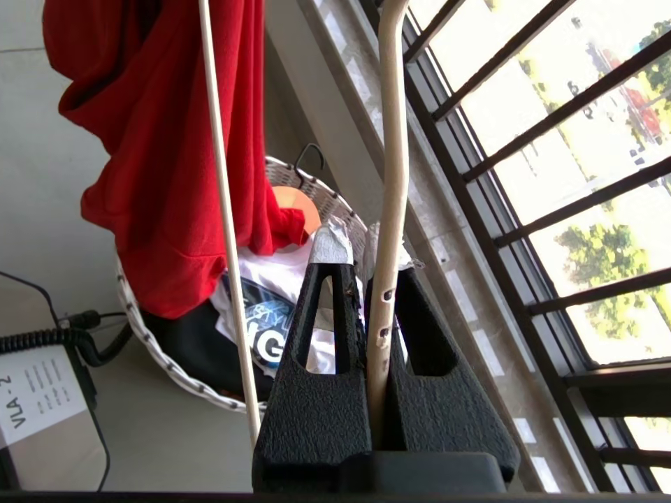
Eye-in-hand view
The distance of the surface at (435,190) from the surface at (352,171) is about 0.186 m.
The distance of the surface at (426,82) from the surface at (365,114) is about 0.131 m.
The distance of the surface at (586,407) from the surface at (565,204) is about 0.352 m.
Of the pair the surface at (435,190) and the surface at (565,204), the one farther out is the surface at (435,190).
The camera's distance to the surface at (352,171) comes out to 0.960 m.
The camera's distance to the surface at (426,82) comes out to 0.868 m.
